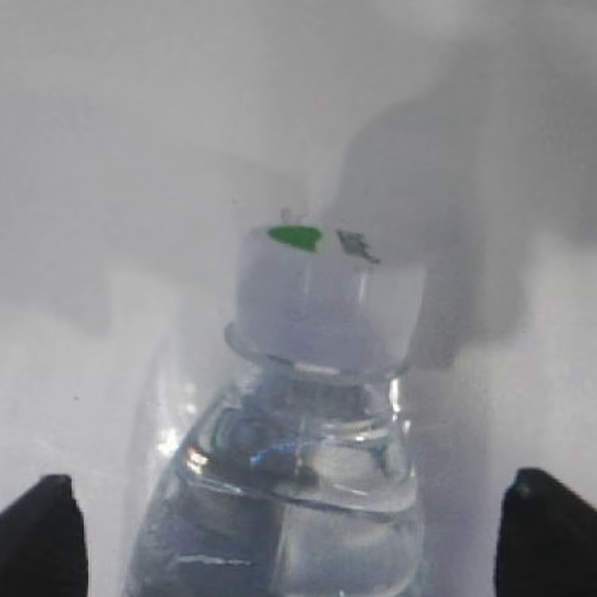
**wrist view, fingers at the bottle seen at [319, 529], up or down?**
Down

**If the hand keeps moving straight where it points, how far until the fingertips are level with the bottle seen at [319, 529]?**
2.4 centimeters

**How far do I need to slide sideways to line up with the bottle seen at [319, 529]?**
Right by 0.7 centimeters

